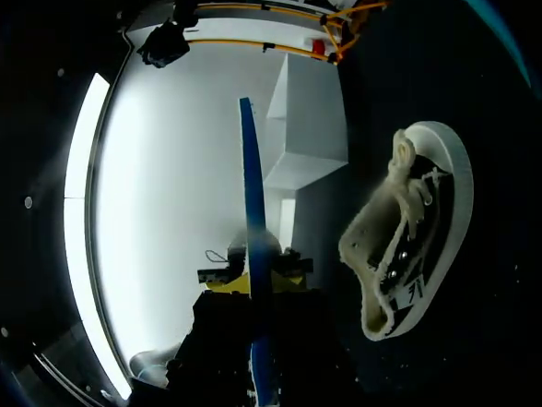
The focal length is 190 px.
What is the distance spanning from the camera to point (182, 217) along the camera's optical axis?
1391 millimetres

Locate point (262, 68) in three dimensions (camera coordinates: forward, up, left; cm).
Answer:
(155.6, 129.9, 7.1)

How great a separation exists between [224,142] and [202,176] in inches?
12.78

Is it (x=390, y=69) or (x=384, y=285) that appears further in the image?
(x=390, y=69)

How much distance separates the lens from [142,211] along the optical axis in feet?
4.339

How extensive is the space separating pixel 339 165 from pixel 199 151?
1.289 meters

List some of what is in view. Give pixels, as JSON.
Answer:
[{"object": "insole", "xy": [253, 216]}]

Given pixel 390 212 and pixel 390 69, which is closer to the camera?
pixel 390 212

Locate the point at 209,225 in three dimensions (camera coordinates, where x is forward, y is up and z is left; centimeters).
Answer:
(142.9, -16.9, 46.7)

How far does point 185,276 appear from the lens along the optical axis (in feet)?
4.557

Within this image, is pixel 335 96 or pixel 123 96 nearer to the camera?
pixel 335 96

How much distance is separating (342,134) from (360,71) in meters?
0.153

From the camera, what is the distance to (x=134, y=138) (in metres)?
1.310

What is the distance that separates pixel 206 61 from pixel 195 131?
0.800 meters

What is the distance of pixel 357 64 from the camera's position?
31.8 centimetres

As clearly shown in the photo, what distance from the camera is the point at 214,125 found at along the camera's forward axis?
1.458m

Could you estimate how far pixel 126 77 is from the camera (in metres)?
1.286

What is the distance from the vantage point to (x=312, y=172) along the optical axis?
48.1 cm
